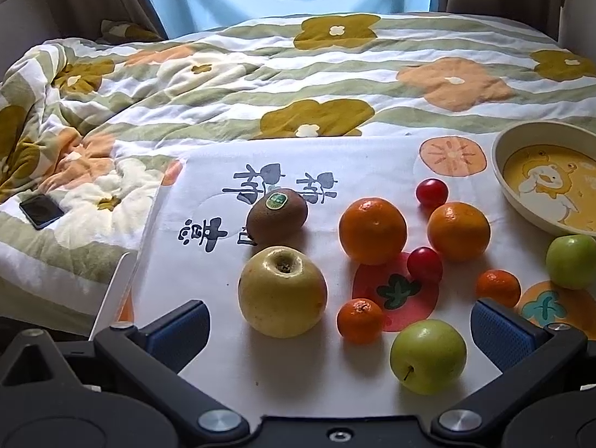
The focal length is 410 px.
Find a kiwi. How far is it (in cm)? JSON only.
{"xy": [279, 214], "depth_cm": 38.5}
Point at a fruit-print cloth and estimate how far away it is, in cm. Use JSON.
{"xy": [205, 229], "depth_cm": 41.9}
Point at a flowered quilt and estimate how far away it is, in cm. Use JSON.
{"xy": [84, 123], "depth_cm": 96.1}
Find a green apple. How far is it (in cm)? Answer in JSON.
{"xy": [427, 356], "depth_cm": 26.0}
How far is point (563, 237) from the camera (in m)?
0.332
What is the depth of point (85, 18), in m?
1.406
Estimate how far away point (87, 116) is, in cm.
96.9
